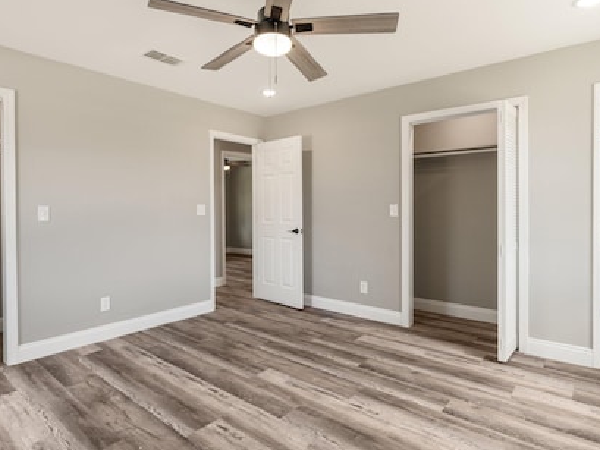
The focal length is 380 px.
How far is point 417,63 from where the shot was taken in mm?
3459

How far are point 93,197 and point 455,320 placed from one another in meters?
4.03

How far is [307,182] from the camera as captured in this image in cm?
489

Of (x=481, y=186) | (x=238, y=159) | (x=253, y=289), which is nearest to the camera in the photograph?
(x=481, y=186)

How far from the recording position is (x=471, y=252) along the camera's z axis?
449cm

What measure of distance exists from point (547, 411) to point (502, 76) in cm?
265

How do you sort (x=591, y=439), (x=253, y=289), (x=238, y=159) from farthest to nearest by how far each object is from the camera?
(x=238, y=159), (x=253, y=289), (x=591, y=439)

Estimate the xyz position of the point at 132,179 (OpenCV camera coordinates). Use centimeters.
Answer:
(-171, -47, 371)

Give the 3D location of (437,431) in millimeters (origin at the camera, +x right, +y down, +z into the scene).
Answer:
(759, 1160, 2268)

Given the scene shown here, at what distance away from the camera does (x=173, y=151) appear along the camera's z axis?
13.4 feet

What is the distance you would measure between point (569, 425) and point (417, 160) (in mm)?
3106

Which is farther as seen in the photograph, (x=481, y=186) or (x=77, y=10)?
(x=481, y=186)

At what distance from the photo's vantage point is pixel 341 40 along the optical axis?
9.43 feet

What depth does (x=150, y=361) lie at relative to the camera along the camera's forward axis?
10.1 feet

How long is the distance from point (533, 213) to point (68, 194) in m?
4.04

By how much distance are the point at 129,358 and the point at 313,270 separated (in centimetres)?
242

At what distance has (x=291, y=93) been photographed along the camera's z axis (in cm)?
421

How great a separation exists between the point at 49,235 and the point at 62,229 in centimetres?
12

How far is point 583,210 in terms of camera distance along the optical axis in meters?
3.23

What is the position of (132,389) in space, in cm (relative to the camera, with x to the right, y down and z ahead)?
(-118, 114, 260)

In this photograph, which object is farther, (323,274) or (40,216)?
(323,274)

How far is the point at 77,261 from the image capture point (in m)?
3.31
